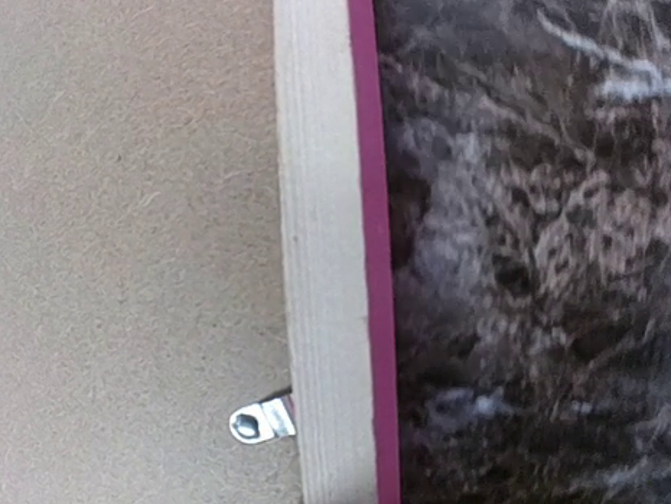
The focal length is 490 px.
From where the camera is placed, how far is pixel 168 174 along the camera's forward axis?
98 mm

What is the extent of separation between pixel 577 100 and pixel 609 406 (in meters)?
0.060

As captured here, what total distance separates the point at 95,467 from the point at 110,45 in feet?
0.343

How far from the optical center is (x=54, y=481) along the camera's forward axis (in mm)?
116

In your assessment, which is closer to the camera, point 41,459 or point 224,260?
point 224,260

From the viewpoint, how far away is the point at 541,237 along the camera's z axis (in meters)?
0.087

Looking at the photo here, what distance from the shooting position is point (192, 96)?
0.312 ft

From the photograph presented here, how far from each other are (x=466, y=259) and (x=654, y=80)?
5.3 cm

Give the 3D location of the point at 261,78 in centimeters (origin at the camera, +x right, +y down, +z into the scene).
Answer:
(-1.4, -3.3, 9.1)

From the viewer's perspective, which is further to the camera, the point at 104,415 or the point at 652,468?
the point at 104,415

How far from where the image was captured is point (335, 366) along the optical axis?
0.077 m

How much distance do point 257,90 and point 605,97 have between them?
0.220ft

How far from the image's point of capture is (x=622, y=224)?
0.270 feet

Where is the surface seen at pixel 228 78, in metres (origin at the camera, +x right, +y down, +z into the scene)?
(-0.021, -0.034, 0.093)

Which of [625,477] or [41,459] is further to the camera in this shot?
[41,459]

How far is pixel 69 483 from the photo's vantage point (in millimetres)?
114

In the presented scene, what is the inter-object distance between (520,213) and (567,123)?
0.020 metres

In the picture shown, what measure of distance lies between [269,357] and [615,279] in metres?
0.069

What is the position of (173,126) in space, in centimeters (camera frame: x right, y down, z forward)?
(-3.3, -2.6, 9.7)

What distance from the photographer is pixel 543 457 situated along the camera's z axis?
0.286ft

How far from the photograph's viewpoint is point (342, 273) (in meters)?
0.076
